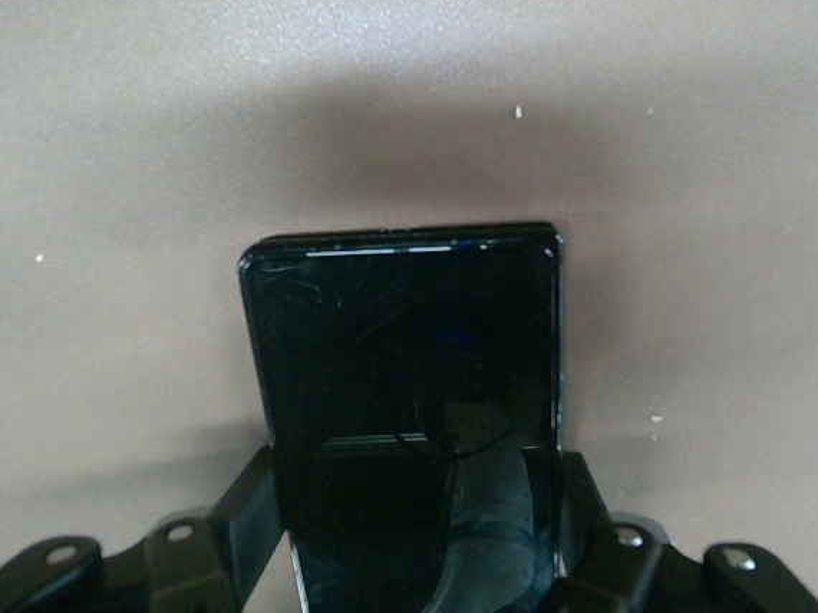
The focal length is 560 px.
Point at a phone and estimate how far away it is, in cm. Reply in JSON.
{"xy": [406, 346], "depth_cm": 12.6}
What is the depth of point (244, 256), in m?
0.12
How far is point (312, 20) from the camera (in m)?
0.11
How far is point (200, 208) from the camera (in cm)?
12.6
